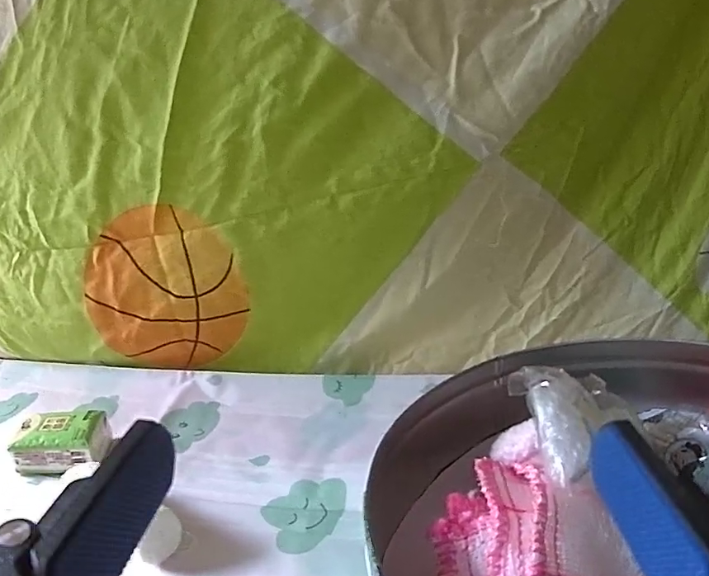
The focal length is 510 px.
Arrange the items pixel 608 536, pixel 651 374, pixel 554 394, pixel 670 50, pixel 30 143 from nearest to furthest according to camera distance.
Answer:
pixel 608 536
pixel 554 394
pixel 651 374
pixel 670 50
pixel 30 143

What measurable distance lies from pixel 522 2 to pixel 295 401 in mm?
331

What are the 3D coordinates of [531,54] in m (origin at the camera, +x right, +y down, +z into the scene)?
(0.117, -0.157, 0.297)

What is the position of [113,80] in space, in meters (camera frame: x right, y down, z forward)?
(-0.180, -0.152, 0.321)

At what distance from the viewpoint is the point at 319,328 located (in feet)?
1.304

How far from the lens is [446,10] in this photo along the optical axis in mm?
293

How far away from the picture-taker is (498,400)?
27.9 centimetres

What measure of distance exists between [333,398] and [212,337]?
0.112 m

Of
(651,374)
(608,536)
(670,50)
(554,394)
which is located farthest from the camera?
(670,50)

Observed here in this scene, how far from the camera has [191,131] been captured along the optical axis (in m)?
0.330

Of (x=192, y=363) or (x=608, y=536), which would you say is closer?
(x=608, y=536)

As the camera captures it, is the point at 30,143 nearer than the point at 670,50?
No

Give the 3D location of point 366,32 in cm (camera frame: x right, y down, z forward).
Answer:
(0.6, -16.7, 30.1)

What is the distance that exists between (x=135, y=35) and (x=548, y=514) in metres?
0.380

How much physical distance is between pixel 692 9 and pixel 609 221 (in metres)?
0.190

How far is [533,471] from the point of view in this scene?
0.174 meters

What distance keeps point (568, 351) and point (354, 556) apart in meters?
0.170

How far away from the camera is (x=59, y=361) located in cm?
43.6

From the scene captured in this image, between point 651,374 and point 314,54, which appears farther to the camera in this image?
point 314,54

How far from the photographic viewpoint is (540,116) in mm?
317

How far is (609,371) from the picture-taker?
281 mm

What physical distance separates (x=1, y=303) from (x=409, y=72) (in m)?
0.417

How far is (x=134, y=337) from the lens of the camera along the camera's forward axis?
0.401 meters
